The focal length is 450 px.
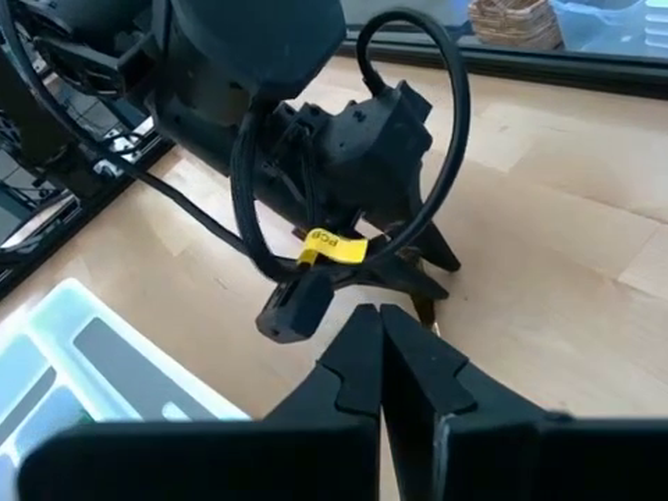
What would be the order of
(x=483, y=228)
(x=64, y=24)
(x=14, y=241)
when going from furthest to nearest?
1. (x=14, y=241)
2. (x=483, y=228)
3. (x=64, y=24)

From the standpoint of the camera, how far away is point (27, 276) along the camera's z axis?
2.184ft

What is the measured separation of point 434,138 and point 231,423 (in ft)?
1.360

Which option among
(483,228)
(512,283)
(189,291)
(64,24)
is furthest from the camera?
(189,291)

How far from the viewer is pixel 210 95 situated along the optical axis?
0.201 metres

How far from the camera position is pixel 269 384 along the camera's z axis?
0.334 meters

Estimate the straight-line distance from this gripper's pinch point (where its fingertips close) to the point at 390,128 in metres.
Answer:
0.145

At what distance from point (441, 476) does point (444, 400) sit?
0.034ft

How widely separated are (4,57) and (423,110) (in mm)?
444

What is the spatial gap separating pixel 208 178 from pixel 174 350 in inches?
10.04

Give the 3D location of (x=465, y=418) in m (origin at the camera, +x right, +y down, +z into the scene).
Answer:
(0.017, 0.021, 0.058)

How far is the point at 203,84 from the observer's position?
0.198 meters

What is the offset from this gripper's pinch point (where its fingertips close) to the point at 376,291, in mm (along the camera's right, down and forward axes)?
(20, 12, 232)

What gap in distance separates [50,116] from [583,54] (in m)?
0.588

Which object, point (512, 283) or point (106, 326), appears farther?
point (106, 326)

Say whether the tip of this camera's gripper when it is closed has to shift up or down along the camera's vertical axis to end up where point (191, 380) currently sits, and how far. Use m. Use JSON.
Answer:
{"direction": "down", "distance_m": 0.067}

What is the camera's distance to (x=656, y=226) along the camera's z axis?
26.9 cm

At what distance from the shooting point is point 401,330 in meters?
0.088

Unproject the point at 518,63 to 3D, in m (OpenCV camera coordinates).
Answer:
(0.165, -0.167, 0.404)

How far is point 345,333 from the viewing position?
3.38 inches

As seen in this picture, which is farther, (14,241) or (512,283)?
(14,241)

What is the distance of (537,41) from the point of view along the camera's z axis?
1.865 metres

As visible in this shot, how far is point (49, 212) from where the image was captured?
73.5 cm

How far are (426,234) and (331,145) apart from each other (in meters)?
0.095

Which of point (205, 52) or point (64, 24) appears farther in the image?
point (64, 24)

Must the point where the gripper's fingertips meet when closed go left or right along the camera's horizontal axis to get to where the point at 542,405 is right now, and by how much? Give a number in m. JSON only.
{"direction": "right", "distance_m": 0.098}

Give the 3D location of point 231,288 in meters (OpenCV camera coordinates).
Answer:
(-0.095, 0.035, 0.425)
